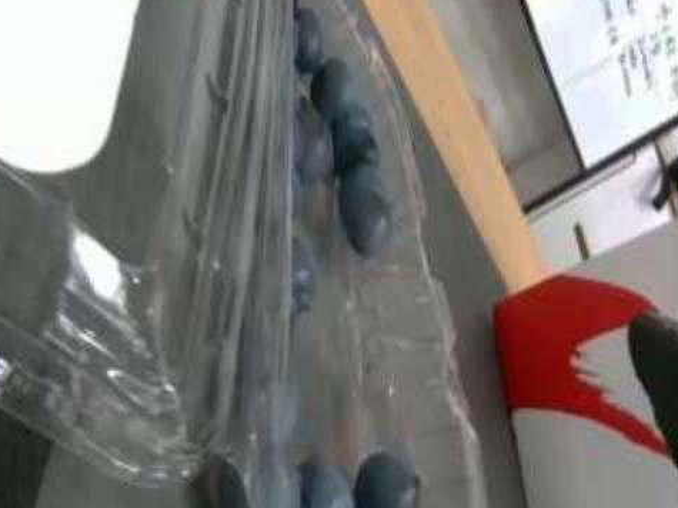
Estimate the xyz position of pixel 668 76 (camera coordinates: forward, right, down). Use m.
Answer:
(2.938, 1.314, -0.529)

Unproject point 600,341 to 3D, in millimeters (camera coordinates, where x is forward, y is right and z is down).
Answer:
(419, 151, 39)

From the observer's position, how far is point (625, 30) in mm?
2841

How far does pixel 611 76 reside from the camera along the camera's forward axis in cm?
295.2

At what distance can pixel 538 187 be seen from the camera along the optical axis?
3.517 m

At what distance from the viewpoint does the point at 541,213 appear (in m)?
3.222

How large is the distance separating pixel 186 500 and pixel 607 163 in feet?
10.680

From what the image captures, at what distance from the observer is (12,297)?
113 millimetres

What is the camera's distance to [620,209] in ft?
10.424

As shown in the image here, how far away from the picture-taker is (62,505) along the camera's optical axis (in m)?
0.114

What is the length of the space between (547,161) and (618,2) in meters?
0.776

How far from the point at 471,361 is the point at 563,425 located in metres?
0.061

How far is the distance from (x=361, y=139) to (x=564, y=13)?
2.750 m

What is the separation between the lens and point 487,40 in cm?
311.7

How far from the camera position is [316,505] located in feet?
0.497

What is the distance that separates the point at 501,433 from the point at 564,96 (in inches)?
109.51

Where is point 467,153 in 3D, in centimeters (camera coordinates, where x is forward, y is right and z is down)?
(64.1, 11.4, -6.6)
